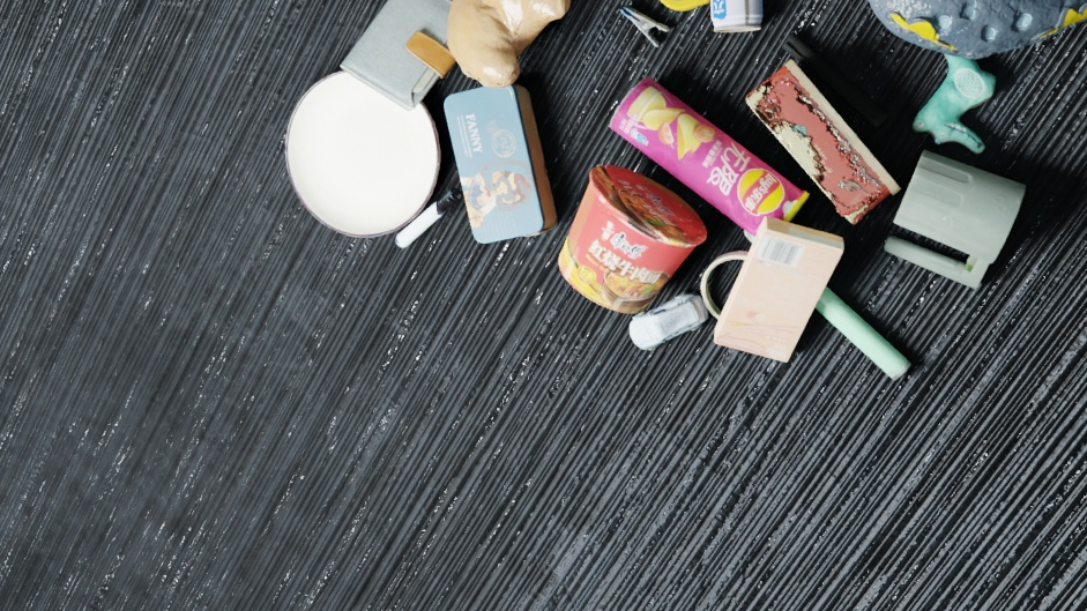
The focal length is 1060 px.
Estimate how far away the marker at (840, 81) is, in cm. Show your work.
Edges: (786, 39), (882, 123)
Physical span parallel to the image plane ≈ 13.1 cm
Span in the image = sqrt((882 - 786)^2 + (123 - 39)^2) = 128 px
Distance from the camera = focal length * physical span / span in the image = 1060 * 13.1 / 128 = 108.5 cm
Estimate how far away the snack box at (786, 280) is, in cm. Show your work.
Edges: (792, 223), (755, 355)
Physical span parallel to the image plane ≈ 14.1 cm
Span in the image = sqrt((792 - 755)^2 + (355 - 223)^2) = 137 px
Distance from the camera = focal length * physical span / span in the image = 1060 * 14.1 / 137 = 109.1 cm
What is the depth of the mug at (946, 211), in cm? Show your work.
Edges: (978, 168), (936, 273)
Physical span parallel to the image plane ≈ 11.3 cm
Span in the image = sqrt((978 - 936)^2 + (273 - 168)^2) = 113 px
Distance from the camera = focal length * physical span / span in the image = 1060 * 11.3 / 113 = 106.0 cm
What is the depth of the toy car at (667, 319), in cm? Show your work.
Edges: (630, 339), (704, 304)
Physical span parallel to the image plane ≈ 9.0 cm
Span in the image = sqrt((704 - 630)^2 + (339 - 304)^2) = 82 px
Distance from the camera = focal length * physical span / span in the image = 1060 * 9.0 / 82 = 116.3 cm
